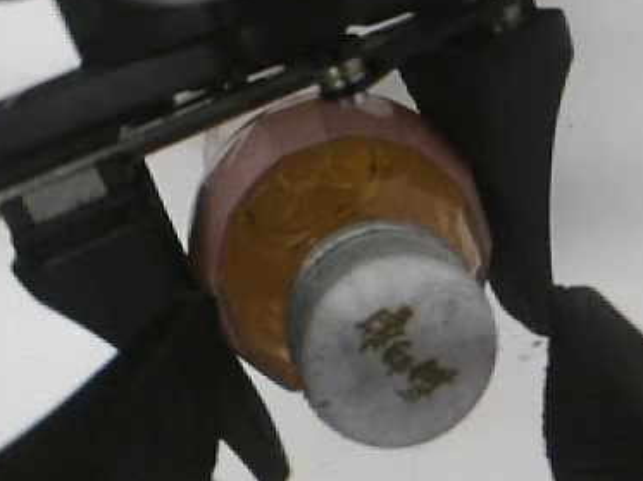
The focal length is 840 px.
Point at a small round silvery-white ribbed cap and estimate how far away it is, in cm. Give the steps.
Location: (390, 330)
Endpoints: (354, 227), (428, 438)
Size in pixels = √((428 - 354)² + (438 - 227)²) = 224 px
Real size ≈ 3.2 cm
Depth = focal length × real size / size in pixels = 840 × 3.2 / 224 = 12.0 cm
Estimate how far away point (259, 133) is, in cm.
16.2
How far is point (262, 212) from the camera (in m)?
0.15
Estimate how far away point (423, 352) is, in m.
0.12
